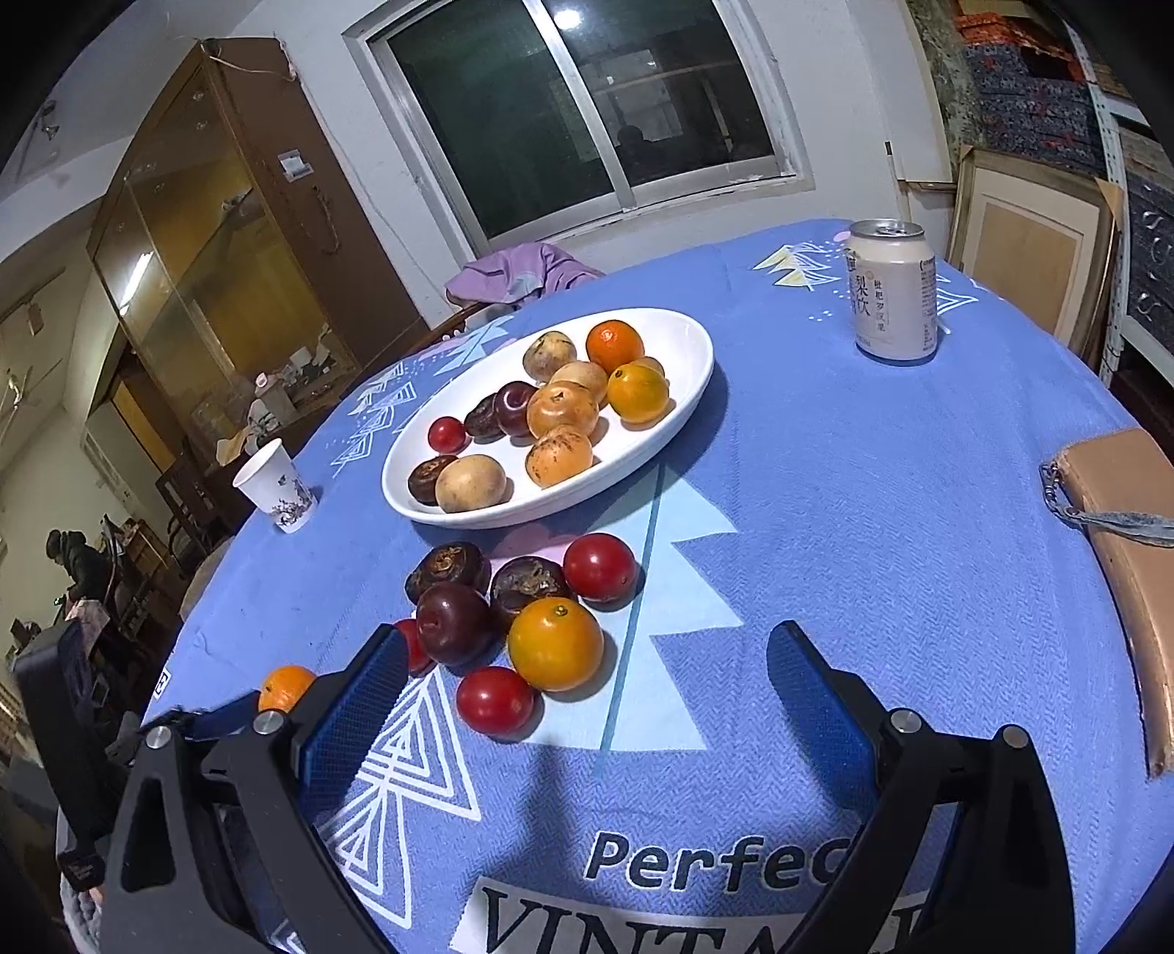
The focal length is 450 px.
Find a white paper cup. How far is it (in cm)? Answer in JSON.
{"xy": [276, 483], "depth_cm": 37.7}
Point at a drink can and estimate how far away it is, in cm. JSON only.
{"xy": [892, 290], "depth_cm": 21.1}
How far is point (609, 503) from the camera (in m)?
0.25
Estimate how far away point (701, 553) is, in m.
0.20
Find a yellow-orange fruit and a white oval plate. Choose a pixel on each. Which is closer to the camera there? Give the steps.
Yellow-orange fruit: at (555, 644), depth ~ 16.1 cm
White oval plate: at (690, 344), depth ~ 30.1 cm
Compare the depths: 16.1 < 30.1
Closer: yellow-orange fruit
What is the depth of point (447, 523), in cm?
23.9
